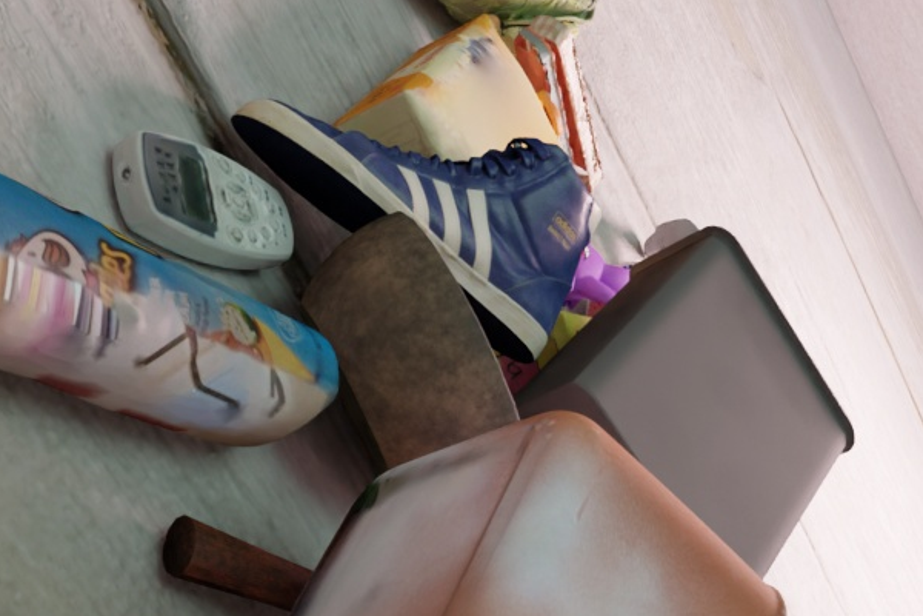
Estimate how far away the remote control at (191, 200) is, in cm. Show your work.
Opposite edges: (110, 174), (294, 235)
Actual size across the view ≈ 10.3 cm
Size in the image = √((294 − 110)² + (235 − 174)²) = 194 px
Focal length ≈ 1410 px
Depth = focal length × actual size ÷ size in the image = 1410 × 10.3 ÷ 194 = 74.9 cm
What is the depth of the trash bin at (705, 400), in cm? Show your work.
Opposite edges: (591, 317), (827, 476)
Actual size across the view ≈ 18.8 cm
Size in the image = √((827 − 591)² + (476 − 317)²) = 285 px
Depth = focal length × actual size ÷ size in the image = 1410 × 18.8 ÷ 285 = 93.0 cm
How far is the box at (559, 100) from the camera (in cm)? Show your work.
Opposite edges: (509, 23), (595, 187)
Actual size across the view ≈ 14.8 cm
Size in the image = √((595 − 509)² + (187 − 23)²) = 185 px
Depth = focal length × actual size ÷ size in the image = 1410 × 14.8 ÷ 185 = 112.8 cm
